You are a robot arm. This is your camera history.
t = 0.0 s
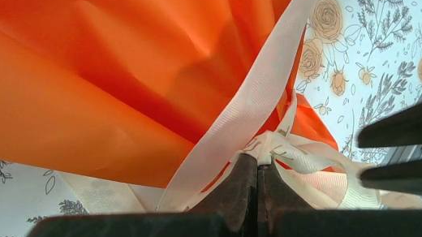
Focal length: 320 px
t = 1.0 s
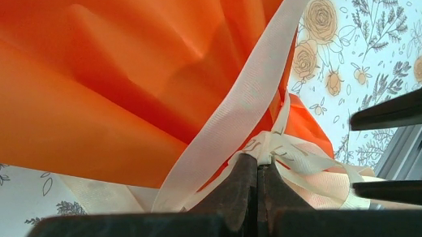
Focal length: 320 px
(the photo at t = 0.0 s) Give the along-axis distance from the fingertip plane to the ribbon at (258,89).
1.7 centimetres

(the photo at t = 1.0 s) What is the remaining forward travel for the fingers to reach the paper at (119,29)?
3.8 centimetres

